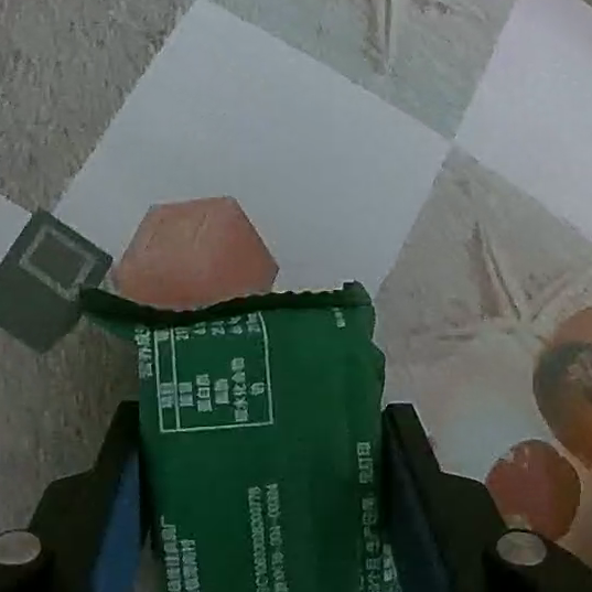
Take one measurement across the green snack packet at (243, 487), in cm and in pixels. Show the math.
Physical span ≈ 3.7 cm
Endpoints: (148, 505), (378, 463)
Apparent span = √((378 - 148)² + (505 - 463)²) = 234 px
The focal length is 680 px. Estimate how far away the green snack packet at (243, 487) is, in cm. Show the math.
Distance from the camera = focal length × physical span / apparent span = 680 × 3.7 / 234 = 10.8 cm
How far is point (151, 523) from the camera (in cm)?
10.2
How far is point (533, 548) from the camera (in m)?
0.08
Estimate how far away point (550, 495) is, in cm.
13.5
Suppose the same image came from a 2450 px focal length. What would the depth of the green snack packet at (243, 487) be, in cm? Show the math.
Distance from the camera = focal length × physical span / apparent span = 2450 × 3.7 / 234 = 38.7 cm
